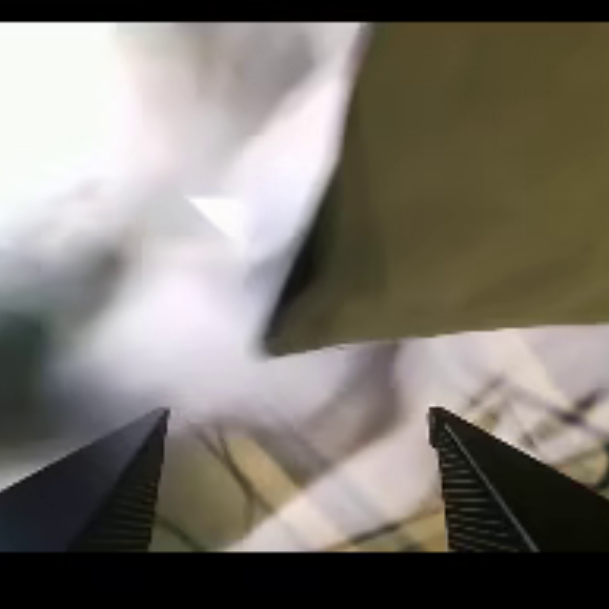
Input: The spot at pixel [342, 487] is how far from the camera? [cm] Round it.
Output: About 25 centimetres
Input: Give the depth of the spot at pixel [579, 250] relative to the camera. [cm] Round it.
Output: About 27 centimetres
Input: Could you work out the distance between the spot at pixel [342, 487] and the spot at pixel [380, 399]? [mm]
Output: About 35 millimetres
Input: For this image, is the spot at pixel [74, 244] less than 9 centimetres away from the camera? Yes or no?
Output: No
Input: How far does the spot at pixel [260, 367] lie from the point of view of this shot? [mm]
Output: About 194 millimetres
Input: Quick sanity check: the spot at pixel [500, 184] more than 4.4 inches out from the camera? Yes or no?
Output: Yes
